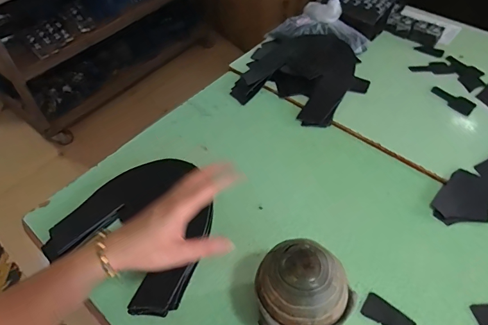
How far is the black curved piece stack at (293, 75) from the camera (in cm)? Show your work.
Opposite edges: (234, 83), (370, 83)
Physical size ≈ 30.2 cm
Size in the image = 370 - 234 = 136 px
Focal length ≈ 360 px
Distance from the camera = focal length * physical size / size in the image = 360 * 30.2 / 136 = 79.9 cm
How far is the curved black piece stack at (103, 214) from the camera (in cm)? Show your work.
Opposite edges: (42, 249), (212, 204)
Physical size ≈ 29.0 cm
Size in the image = sqrt((212 - 42)^2 + (249 - 204)^2) = 176 px
Distance from the camera = focal length * physical size / size in the image = 360 * 29.0 / 176 = 59.3 cm
